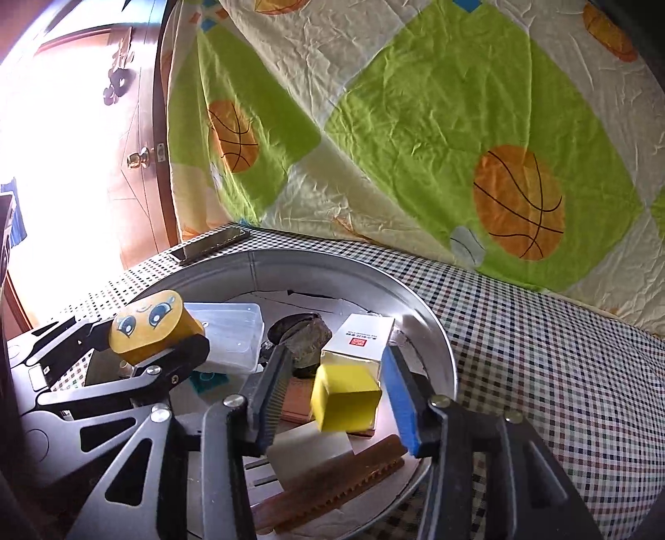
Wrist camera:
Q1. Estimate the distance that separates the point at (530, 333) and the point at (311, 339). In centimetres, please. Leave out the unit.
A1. 26.7

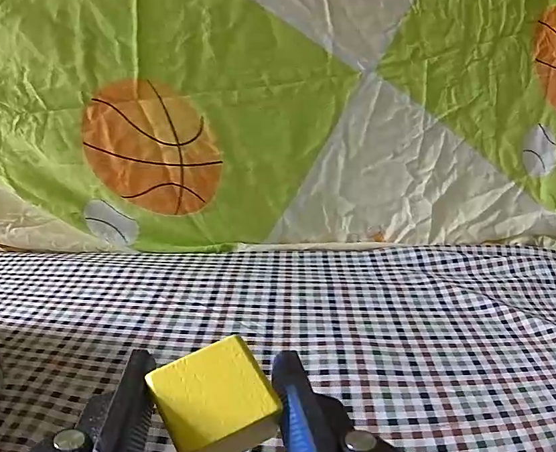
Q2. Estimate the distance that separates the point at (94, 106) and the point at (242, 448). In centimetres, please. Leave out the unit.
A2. 40.7

